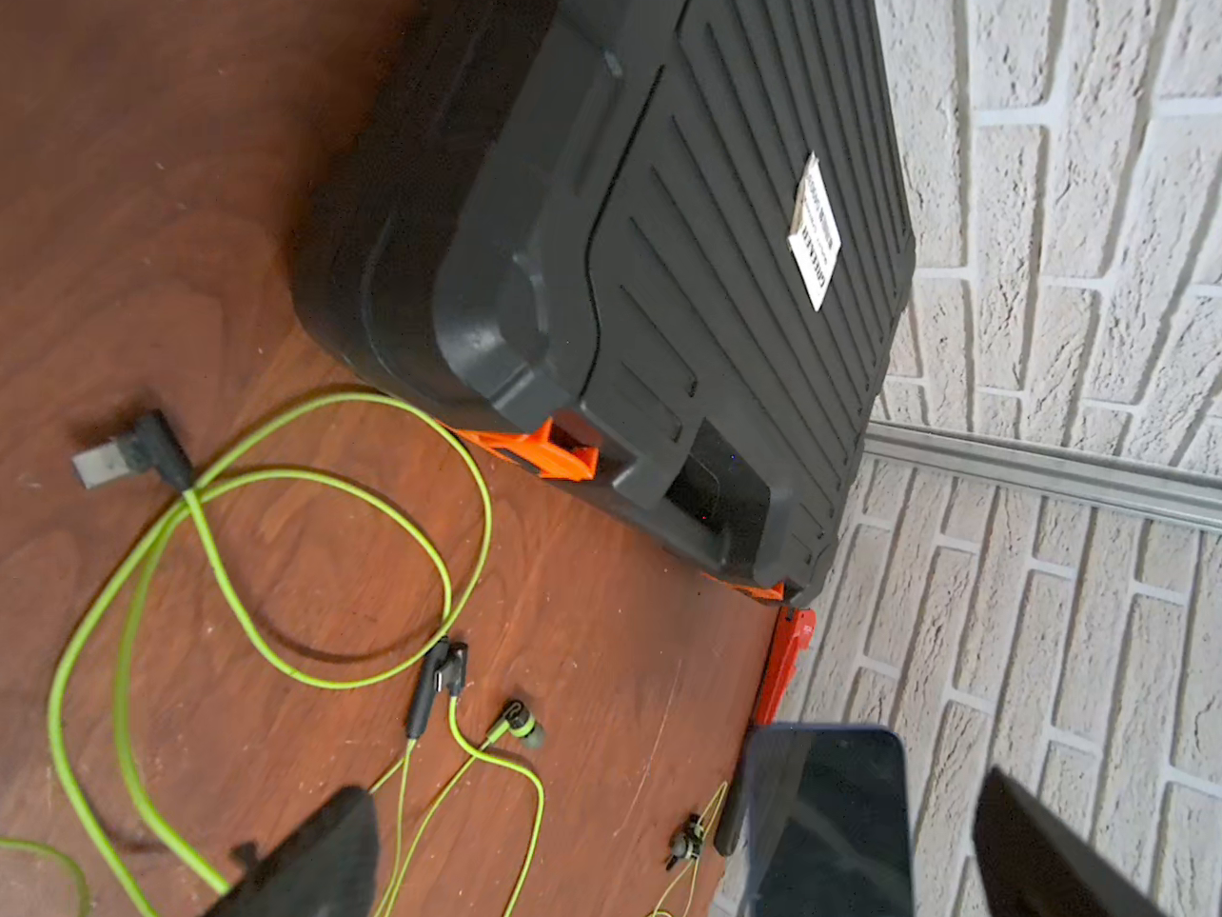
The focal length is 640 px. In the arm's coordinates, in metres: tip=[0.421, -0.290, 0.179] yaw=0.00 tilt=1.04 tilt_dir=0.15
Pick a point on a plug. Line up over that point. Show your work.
Plug: pixel (146, 449)
Spot straight below the gripper: (190, 541)
Error right in the picture ≈ -0.003 m
Error up in the picture ≈ 0.025 m
Picture right, in the arm's axes = (cos(yaw), sin(yaw)) = (cos(0.00), sin(0.00)) = (1.000, 0.000)
Picture up, in the arm's axes = (-sin(yaw), cos(yaw)) = (0.000, 1.000)
Move = error right × picture right + error up × picture up = -0.003 × (1.000, 0.000) + 0.025 × (0.000, 1.000) = (-0.003, 0.025) m
Target = tip + move = (0.421, -0.290) + (-0.003, 0.025) = (0.418, -0.265) m
Length of the move = √((-0.003)² + 0.025²) = 0.025 m
Lined up already (within 0.02 m)? 0.025 ≥ 0.02, so no
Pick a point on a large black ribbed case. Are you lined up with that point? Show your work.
Large black ribbed case: pixel (545, 263)
Spot straight below the gripper: (190, 541)
Error right in the picture ≈ 0.061 m
Error up in the picture ≈ 0.065 m
Picture right, in the arm's axes = (cos(yaw), sin(yaw)) = (cos(0.00), sin(0.00)) = (1.000, 0.000)
Picture up, in the arm's axes = (-sin(yaw), cos(yaw)) = (0.000, 1.000)
Move = error right × picture right + error up × picture up = 0.061 × (1.000, 0.000) + 0.065 × (0.000, 1.000) = (0.061, 0.065) m
Target = tip + move = (0.421, -0.290) + (0.061, 0.065) = (0.482, -0.225) m
Length of the move = √(0.061² + 0.065²) = 0.089 m
Lined up (within 0.02 m)? 0.089 ≥ 0.02, so no
